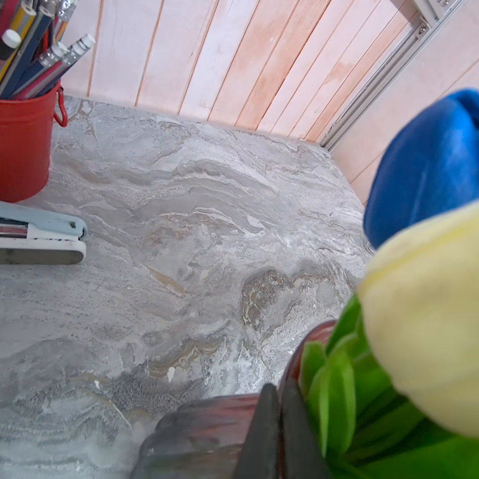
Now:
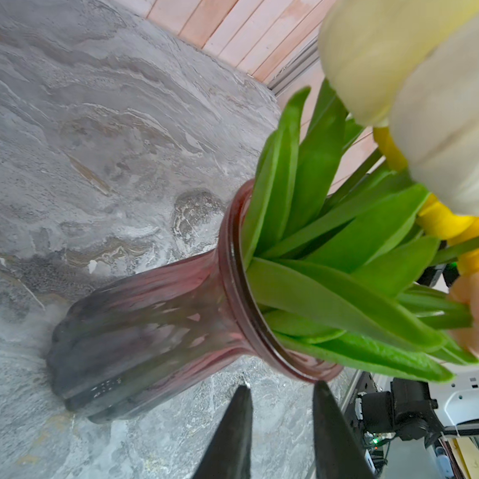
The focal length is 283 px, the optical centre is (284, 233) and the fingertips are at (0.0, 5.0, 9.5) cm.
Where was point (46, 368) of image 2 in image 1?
out of view
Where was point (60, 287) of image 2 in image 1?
[143, 402]
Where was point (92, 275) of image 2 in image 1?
[171, 383]
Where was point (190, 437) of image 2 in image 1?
out of view
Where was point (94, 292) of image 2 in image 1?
[172, 406]
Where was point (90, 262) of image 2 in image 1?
[169, 370]
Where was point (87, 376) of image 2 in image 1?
out of view
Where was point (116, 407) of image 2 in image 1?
out of view
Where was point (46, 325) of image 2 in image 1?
[133, 446]
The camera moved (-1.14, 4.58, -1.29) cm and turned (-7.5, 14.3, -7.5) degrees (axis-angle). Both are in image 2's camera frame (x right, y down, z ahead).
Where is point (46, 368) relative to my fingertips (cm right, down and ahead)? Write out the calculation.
In image 1: out of view, so can't triangulate
Depth by eye ~ 21.6 cm
Right of the camera ~ -18.2 cm
Down from the camera ~ 9.6 cm
Offset = (right, down, depth) - fingertips = (-18.2, 9.6, 21.6) - (0.0, 5.0, 9.5) = (-18.2, 4.6, 12.1) cm
Between the fingers? no
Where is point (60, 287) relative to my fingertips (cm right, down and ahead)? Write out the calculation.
In image 1: (143, 402)
Lens distortion: small, but non-square pixels can throw off triangulation
Depth by eye ~ 24.2 cm
Right of the camera ~ -19.1 cm
Down from the camera ~ 4.3 cm
Offset = (right, down, depth) - fingertips = (-19.1, 4.3, 24.2) - (0.0, 5.0, 9.5) = (-19.1, -0.7, 14.7) cm
Between the fingers? no
